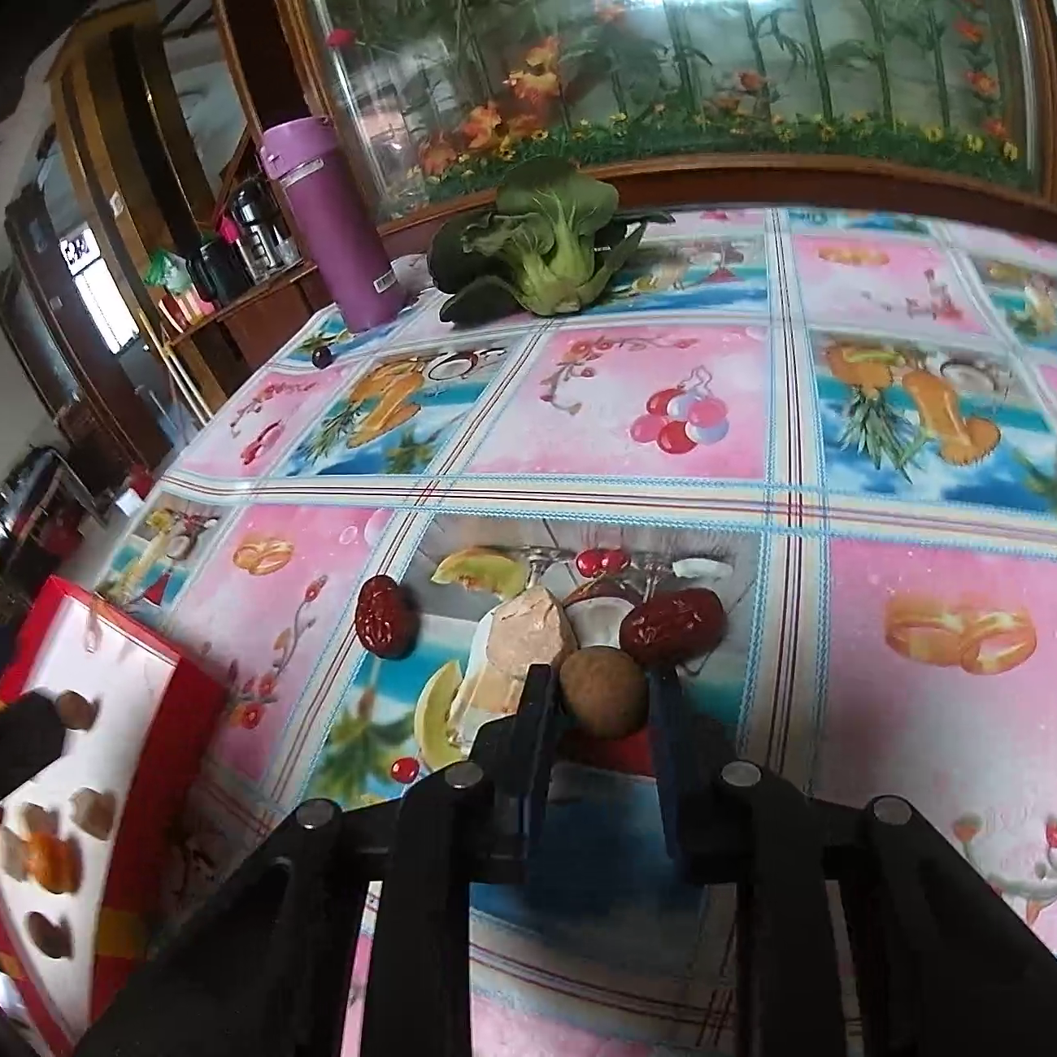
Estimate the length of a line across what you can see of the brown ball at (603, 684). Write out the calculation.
Physical span ≈ 2.3 cm
Opposite edges: (594, 646), (616, 738)
Span in pixels = √((616 − 594)² + (738 − 646)²) = 95 px
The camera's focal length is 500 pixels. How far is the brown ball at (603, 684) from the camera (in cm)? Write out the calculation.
Depth = focal length × physical span ÷ span in pixels = 500 × 2.3 ÷ 95 = 12.1 cm
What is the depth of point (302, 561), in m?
0.194
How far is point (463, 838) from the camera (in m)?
0.066
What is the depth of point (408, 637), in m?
0.151
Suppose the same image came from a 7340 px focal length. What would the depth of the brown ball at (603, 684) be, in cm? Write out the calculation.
Depth = focal length × physical span ÷ span in pixels = 7340 × 2.3 ÷ 95 = 177.7 cm
